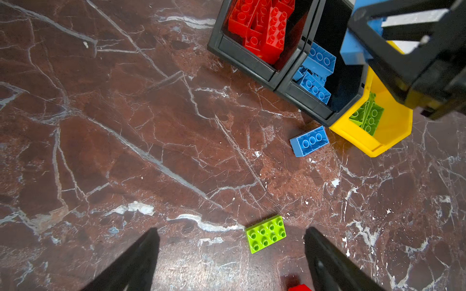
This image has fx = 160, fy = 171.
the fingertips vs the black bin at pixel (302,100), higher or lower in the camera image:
lower
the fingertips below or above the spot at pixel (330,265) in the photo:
above
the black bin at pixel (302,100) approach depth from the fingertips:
21.2 centimetres
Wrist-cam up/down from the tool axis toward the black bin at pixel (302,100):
up
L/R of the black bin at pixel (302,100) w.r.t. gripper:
right
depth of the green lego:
24.6 centimetres
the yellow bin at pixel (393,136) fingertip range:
36.5 centimetres
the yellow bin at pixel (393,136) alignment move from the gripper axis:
29.6 centimetres to the right, then 3.4 centimetres down
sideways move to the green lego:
5.1 centimetres to the right
